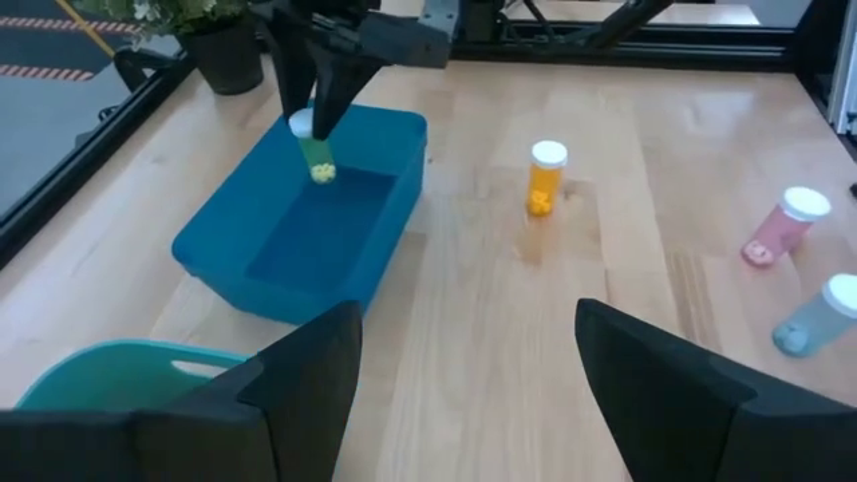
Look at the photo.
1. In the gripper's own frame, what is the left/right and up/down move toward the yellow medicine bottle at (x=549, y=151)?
I'd say 7.7 centimeters to the right and 1.0 centimeters up.
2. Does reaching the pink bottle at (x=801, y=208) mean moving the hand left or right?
Right, no doubt.
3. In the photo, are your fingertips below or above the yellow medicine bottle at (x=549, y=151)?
The fingertips appear below the yellow medicine bottle at (x=549, y=151) in the photo.
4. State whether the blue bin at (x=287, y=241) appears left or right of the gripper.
It's left for the blue bin at (x=287, y=241).
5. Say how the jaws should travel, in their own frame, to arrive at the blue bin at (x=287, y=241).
The TCP reaches the blue bin at (x=287, y=241) after a tool-frame translation of 13.2 centimeters to the left, 6.6 centimeters down and 24.5 centimeters forward.
